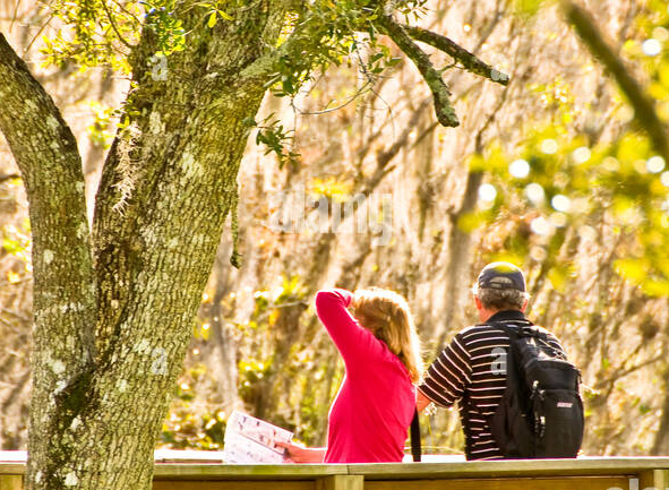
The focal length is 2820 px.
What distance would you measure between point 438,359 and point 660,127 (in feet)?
26.8

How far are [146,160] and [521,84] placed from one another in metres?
13.2

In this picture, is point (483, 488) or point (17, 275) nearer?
point (483, 488)

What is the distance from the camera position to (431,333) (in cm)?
2054

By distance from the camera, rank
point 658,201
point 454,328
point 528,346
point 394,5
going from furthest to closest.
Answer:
1. point 454,328
2. point 528,346
3. point 394,5
4. point 658,201

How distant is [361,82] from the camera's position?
62.9ft

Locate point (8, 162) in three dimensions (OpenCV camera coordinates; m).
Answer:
(-2.48, -0.63, 21.46)

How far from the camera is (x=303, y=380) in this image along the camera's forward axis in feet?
71.4

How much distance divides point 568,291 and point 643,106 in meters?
19.5

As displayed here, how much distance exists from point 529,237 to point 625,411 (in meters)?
1.86

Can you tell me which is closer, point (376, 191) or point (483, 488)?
point (483, 488)

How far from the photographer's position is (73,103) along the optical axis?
802 inches

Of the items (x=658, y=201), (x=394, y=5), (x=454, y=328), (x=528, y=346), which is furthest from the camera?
(x=454, y=328)

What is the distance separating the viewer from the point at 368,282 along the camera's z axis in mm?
21343

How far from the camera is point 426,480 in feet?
31.0

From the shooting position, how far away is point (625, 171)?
164 inches

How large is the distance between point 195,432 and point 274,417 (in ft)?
2.24

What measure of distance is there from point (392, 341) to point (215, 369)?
432 inches

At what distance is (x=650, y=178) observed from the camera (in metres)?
4.10

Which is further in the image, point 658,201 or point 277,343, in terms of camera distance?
point 277,343

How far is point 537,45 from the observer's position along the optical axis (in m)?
21.4

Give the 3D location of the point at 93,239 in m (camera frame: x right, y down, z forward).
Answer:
(-0.71, -0.02, 8.30)

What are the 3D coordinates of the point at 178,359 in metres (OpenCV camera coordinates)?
(-0.46, 0.33, 8.21)
